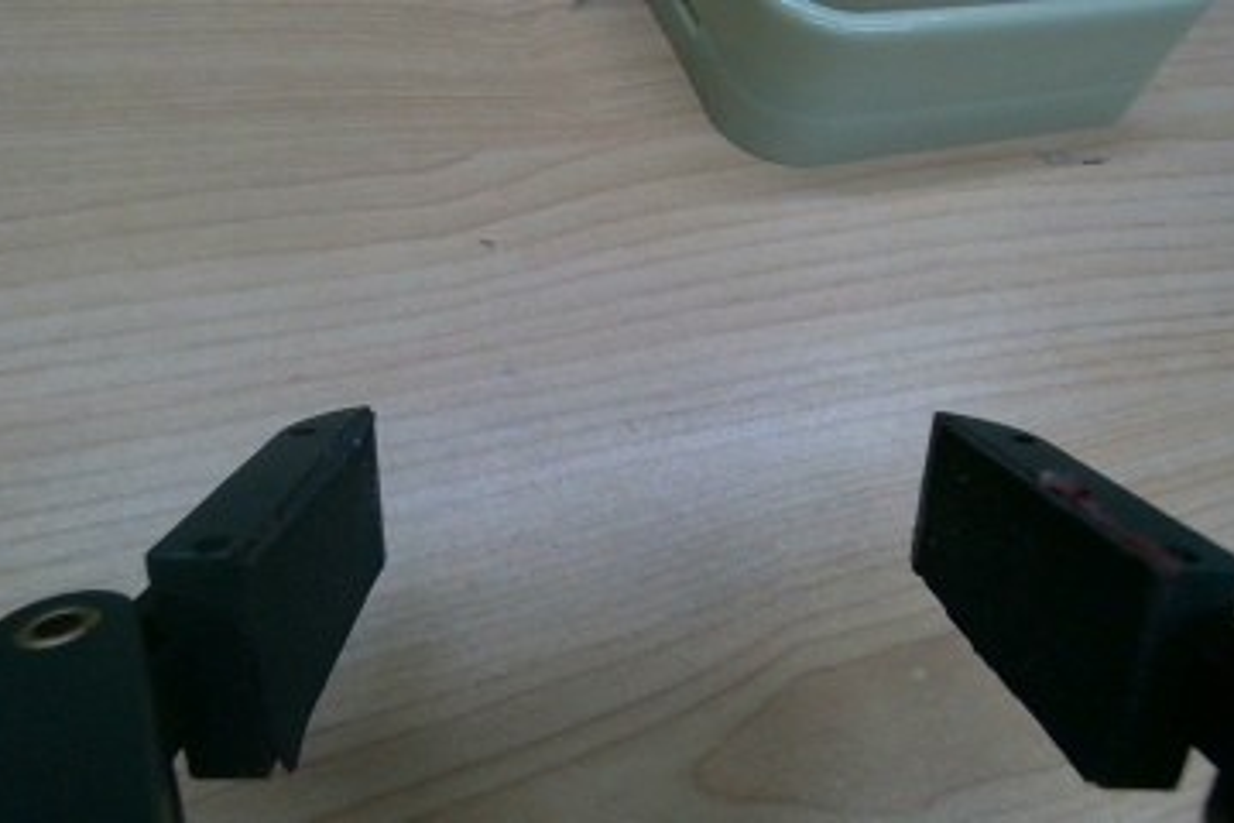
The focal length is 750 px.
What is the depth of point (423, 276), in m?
0.146
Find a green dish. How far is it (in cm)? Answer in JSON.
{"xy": [913, 80], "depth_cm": 16.0}
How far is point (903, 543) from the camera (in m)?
0.130
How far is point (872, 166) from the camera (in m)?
0.176
